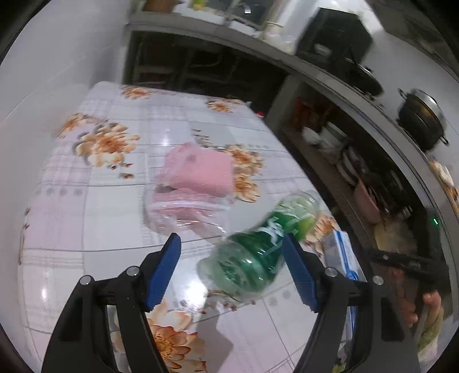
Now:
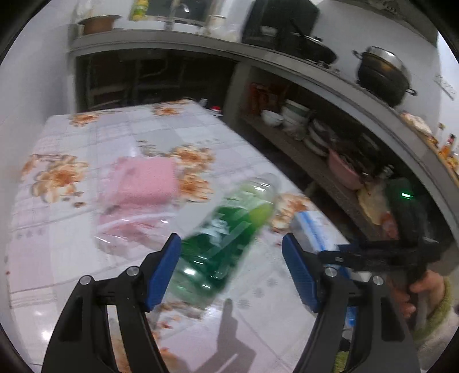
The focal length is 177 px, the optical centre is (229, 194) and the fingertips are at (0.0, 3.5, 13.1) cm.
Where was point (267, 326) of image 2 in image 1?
[287, 325]
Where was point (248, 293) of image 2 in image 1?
[278, 293]
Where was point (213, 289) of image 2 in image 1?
[266, 282]
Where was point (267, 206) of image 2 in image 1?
[311, 219]
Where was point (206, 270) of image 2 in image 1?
[265, 264]
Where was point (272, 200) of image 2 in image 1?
[315, 215]
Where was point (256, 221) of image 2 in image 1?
[302, 231]
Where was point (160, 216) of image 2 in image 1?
[216, 207]
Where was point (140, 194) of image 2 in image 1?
[198, 182]
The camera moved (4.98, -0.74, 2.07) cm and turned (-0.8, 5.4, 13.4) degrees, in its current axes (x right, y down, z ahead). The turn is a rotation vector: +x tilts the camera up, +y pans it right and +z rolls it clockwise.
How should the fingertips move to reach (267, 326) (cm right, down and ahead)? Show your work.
In image 1: (287, 325)
Lens distortion: too large to triangulate
Estimated depth ≈ 16.0 cm
Right of the camera ≈ 4.4 cm
Down from the camera ≈ 15.3 cm
Offset = (right, down, depth) - fingertips = (4.4, 15.3, 16.0) - (0.0, 3.5, 13.1) = (4.4, 11.8, 2.9) cm
If I closed now, would that point be between the fingertips? no
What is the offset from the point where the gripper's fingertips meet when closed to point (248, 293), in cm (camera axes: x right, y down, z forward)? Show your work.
In image 1: (278, 293)
Lens distortion: too large to triangulate
Estimated depth ≈ 18.7 cm
Right of the camera ≈ 2.2 cm
Down from the camera ≈ 11.9 cm
Offset = (right, down, depth) - fingertips = (2.2, 11.9, 18.7) - (0.0, 3.5, 13.1) = (2.2, 8.4, 5.6) cm
If I closed now, would that point be between the fingertips? no
